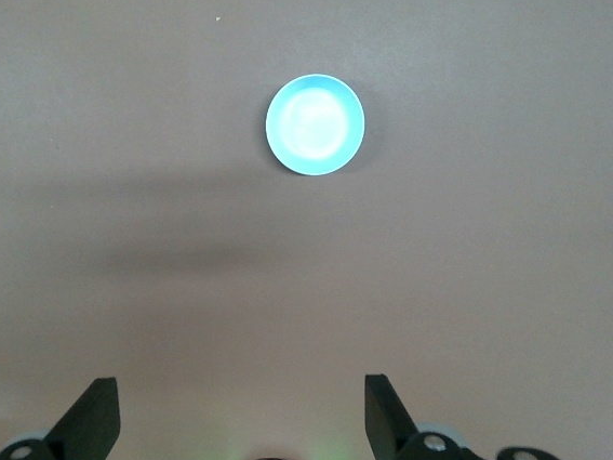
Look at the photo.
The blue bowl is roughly 0.12 metres across.
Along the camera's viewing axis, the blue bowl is 0.54 metres out.
